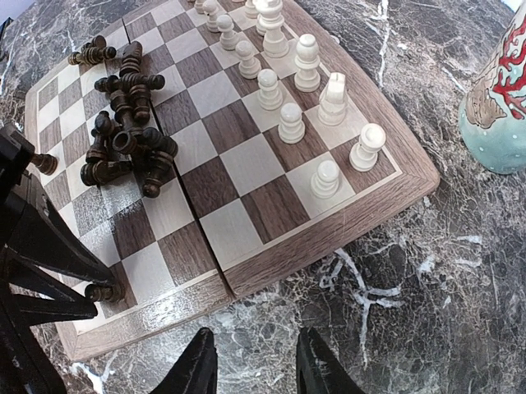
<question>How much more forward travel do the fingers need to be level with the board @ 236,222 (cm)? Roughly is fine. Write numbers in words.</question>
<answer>Eight centimetres.</answer>
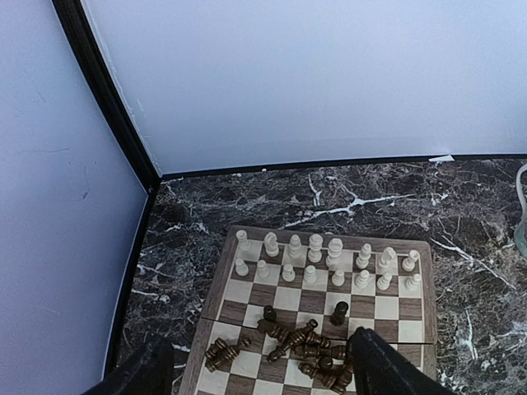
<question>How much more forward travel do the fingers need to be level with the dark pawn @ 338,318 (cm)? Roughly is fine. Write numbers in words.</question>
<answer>Fourteen centimetres.</answer>
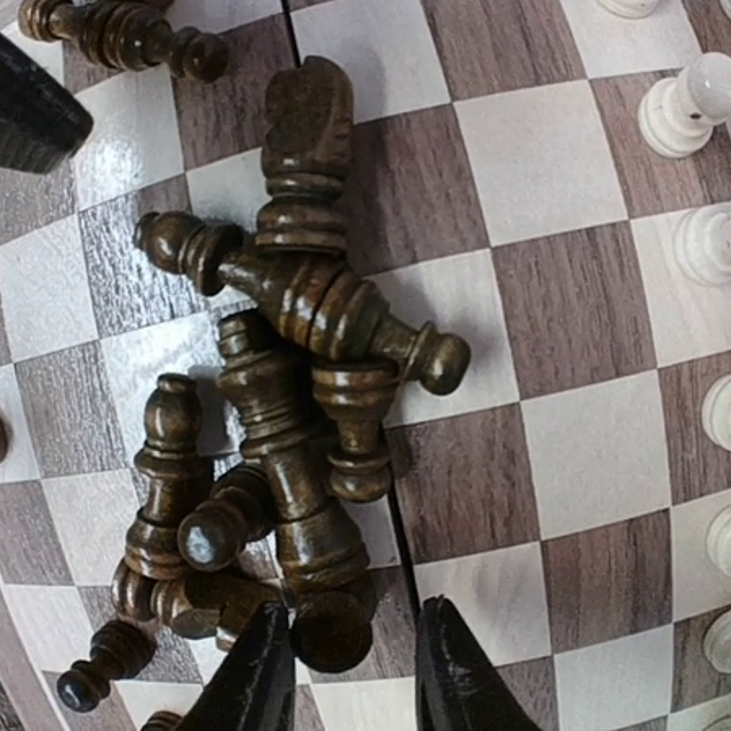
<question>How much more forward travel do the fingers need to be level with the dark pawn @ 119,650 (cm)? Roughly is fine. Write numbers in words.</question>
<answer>One centimetre.</answer>
